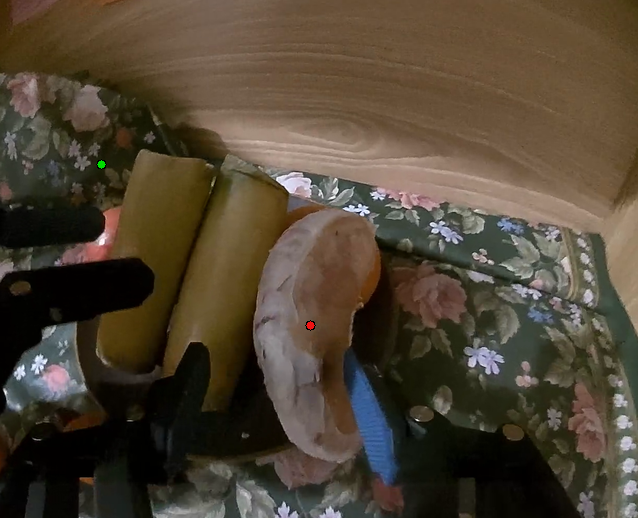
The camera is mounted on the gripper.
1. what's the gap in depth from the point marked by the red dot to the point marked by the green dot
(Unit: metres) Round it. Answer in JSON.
{"value_m": 0.12}
